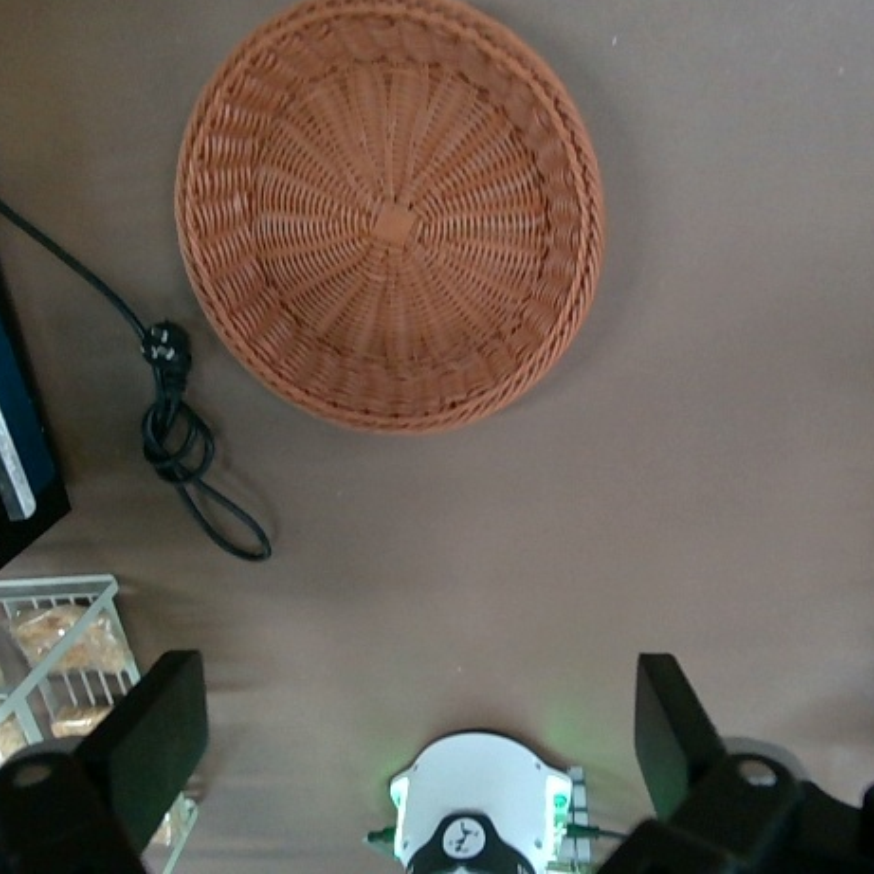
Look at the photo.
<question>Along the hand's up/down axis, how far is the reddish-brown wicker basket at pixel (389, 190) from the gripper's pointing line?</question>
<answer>Up: 16.1 centimetres</answer>
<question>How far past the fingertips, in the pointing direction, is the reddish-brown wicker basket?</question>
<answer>39.8 centimetres</answer>
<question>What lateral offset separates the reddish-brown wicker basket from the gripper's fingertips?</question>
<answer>Left: 5.1 centimetres</answer>
